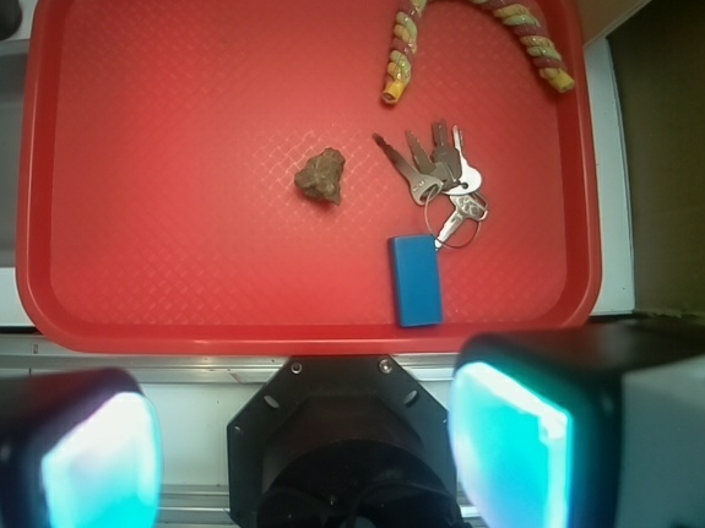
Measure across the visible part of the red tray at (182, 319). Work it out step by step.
True size ≈ 41.2 cm
Opposite edges: (22, 152), (591, 152)
Size in pixels = 591 − 22 = 569 px
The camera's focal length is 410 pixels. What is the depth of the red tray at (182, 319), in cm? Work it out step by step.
Distance = focal length × true size / size in pixels = 410 × 41.2 / 569 = 29.7 cm
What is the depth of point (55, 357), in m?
0.282
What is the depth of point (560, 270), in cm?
29.2
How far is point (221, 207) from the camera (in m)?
0.287
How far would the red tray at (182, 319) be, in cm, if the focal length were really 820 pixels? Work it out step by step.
Distance = focal length × true size / size in pixels = 820 × 41.2 / 569 = 59.4 cm
